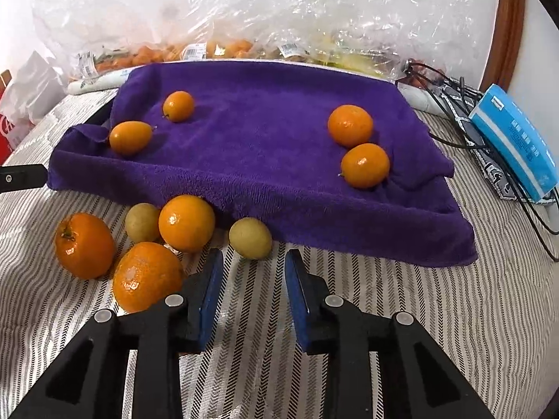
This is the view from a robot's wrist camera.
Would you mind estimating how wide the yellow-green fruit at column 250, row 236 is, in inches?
1.1
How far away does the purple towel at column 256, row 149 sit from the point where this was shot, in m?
0.202
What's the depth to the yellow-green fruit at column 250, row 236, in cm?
13.2
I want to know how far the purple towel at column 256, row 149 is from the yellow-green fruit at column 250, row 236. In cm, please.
9.4
